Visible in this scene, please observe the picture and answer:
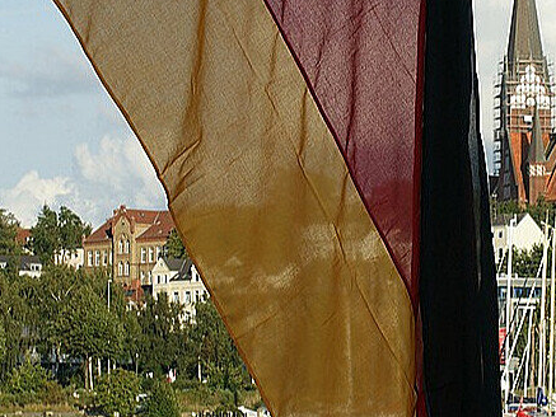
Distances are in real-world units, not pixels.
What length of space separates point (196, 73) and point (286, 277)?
0.67m

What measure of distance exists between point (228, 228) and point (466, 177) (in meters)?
0.77

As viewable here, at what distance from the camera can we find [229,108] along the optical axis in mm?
6281

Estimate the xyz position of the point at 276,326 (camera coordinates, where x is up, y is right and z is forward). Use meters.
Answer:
(-0.35, 0.00, 6.35)

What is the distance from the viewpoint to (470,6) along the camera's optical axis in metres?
6.54

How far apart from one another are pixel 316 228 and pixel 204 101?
1.74ft

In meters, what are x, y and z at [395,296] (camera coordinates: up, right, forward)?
(-0.27, 0.36, 6.49)

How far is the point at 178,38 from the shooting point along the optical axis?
6.23 metres

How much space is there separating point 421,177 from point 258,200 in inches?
20.7

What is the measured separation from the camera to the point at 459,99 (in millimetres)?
6488

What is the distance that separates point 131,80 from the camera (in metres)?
6.16

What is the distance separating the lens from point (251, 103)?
249 inches

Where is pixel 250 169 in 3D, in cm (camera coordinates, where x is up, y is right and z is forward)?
(11, -8, 630)

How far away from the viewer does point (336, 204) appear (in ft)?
21.2

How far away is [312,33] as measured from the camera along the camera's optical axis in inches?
253

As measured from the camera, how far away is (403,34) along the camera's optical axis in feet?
21.3

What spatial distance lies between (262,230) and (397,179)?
0.47 meters

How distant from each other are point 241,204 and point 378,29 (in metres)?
0.70
